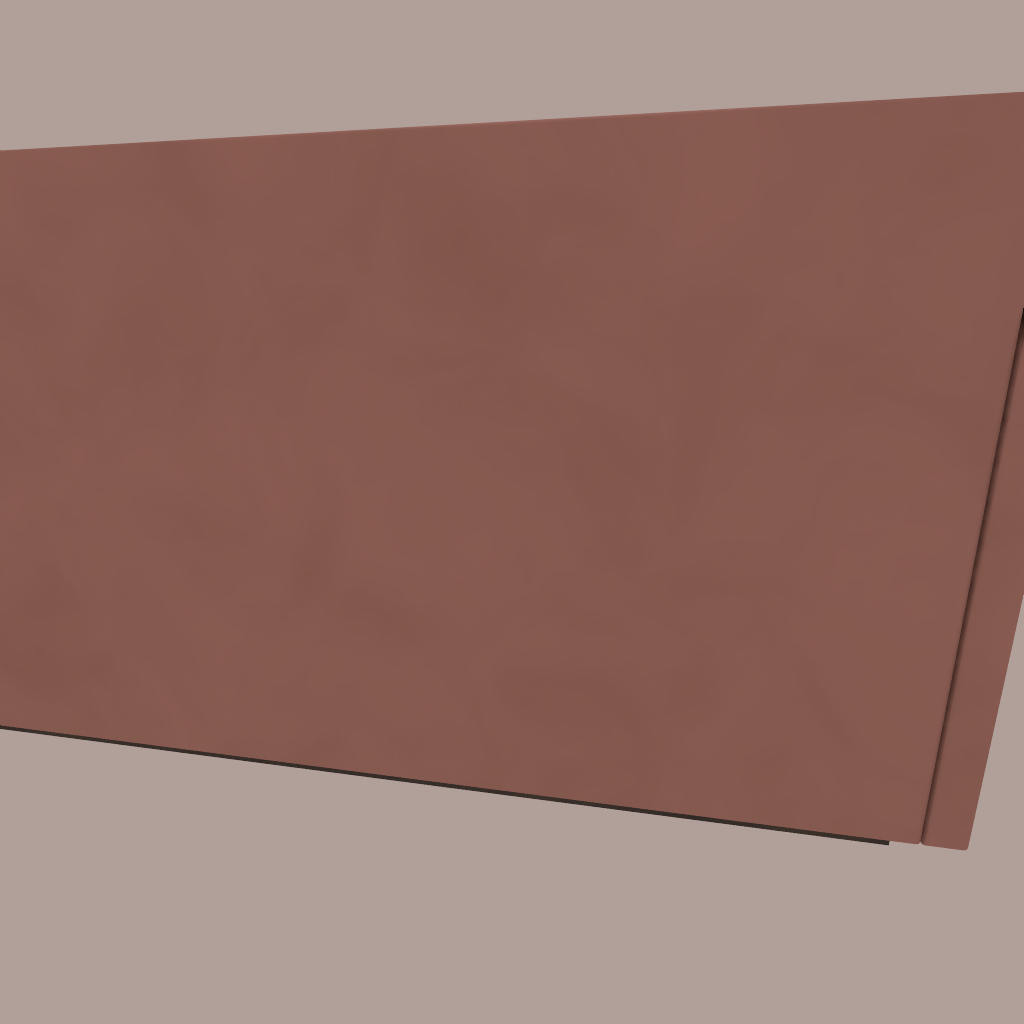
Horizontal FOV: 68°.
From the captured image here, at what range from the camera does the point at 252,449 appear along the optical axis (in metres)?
1.773

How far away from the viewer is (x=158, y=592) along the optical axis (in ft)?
6.454

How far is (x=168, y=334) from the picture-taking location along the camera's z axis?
1724mm

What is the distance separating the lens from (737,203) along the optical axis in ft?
4.569

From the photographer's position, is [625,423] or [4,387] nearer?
[625,423]

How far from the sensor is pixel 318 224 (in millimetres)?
1570

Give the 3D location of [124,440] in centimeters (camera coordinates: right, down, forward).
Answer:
(-94.7, -17.5, 184.0)

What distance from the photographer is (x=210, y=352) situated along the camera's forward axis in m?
1.716

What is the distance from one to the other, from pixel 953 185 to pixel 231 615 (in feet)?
5.979

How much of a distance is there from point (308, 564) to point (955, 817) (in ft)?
5.258

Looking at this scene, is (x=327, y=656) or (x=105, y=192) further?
(x=327, y=656)

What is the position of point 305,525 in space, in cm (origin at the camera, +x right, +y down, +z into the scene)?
(-49.6, 3.2, 180.8)

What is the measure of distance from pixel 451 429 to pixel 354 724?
0.849 meters

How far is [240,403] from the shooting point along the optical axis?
1.741 metres

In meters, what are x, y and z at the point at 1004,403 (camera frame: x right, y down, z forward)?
(0.921, -0.203, 1.408)

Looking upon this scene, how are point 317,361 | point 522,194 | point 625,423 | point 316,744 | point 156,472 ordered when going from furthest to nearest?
point 316,744, point 156,472, point 317,361, point 625,423, point 522,194

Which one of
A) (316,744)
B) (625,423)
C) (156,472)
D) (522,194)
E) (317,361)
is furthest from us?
(316,744)

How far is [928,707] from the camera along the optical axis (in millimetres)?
1624

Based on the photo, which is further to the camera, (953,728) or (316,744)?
(316,744)

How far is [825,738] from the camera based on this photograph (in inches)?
66.87

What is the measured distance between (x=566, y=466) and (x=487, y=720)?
0.691 meters

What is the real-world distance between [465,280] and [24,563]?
4.759 feet

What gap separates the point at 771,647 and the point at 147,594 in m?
1.563
